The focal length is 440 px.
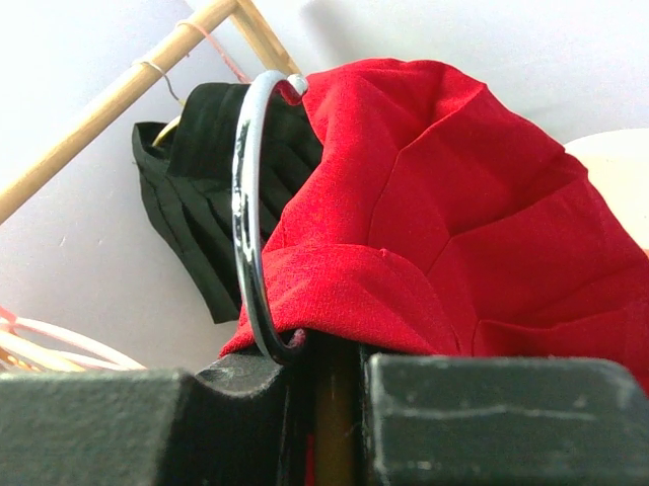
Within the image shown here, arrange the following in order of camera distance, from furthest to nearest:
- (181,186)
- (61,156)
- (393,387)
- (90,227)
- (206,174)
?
1. (90,227)
2. (181,186)
3. (206,174)
4. (61,156)
5. (393,387)

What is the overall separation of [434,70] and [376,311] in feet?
0.524

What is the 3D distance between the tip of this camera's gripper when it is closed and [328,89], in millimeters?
85

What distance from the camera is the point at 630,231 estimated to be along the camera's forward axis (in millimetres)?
362

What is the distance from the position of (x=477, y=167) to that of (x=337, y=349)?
13.3 cm

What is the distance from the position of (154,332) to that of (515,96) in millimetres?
701

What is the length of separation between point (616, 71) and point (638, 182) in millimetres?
168

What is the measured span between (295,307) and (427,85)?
0.153 metres

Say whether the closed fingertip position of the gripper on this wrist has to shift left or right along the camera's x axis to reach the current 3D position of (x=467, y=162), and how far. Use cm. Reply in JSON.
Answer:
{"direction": "right", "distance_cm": 5.8}

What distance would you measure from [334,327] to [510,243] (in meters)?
0.135

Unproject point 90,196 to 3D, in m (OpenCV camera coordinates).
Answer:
(-0.368, -0.073, 0.721)

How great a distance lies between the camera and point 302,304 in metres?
0.090

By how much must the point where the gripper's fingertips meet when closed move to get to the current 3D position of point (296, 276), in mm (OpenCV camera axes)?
(-12, -10, -48)

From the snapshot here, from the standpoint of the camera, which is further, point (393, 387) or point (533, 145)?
point (533, 145)

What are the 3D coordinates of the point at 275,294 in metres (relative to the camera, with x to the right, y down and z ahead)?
(-0.011, 0.011, 0.099)

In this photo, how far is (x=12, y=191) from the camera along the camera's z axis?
0.458m

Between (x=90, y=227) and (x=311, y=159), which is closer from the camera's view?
(x=311, y=159)

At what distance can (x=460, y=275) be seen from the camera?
0.187 meters

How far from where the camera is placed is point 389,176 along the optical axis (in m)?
0.159

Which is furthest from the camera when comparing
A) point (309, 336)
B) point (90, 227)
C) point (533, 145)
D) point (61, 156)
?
point (90, 227)

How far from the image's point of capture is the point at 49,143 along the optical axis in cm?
47.7

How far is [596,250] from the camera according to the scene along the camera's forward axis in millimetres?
201

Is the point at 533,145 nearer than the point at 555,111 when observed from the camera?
Yes

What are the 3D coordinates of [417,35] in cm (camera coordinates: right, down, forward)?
(12.8, -28.6, 59.6)

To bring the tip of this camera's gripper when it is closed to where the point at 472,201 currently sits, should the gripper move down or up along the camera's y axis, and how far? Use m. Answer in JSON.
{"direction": "up", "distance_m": 0.036}

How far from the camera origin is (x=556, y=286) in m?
0.198

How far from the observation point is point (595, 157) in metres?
0.440
